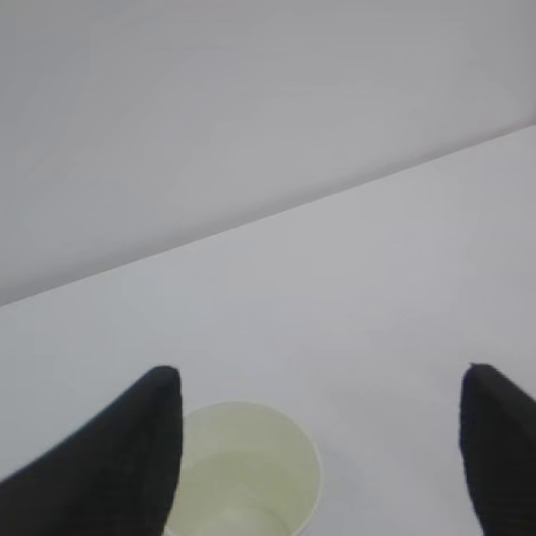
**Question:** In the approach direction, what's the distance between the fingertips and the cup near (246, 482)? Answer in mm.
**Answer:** 123

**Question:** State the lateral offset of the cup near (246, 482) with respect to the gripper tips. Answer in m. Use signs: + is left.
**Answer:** 0.036

